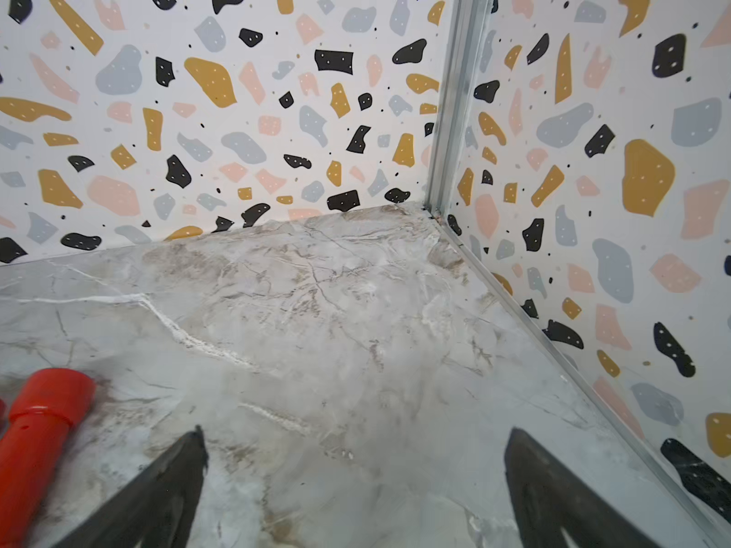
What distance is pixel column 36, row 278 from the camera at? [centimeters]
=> Around 37.9 centimeters.
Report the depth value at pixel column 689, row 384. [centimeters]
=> Around 26.4 centimeters.
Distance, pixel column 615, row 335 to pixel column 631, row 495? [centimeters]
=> Around 13.7 centimeters.
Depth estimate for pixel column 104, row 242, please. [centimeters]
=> Around 45.3 centimeters.
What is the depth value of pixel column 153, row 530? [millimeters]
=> Around 72 millimeters.
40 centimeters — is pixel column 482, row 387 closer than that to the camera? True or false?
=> True.
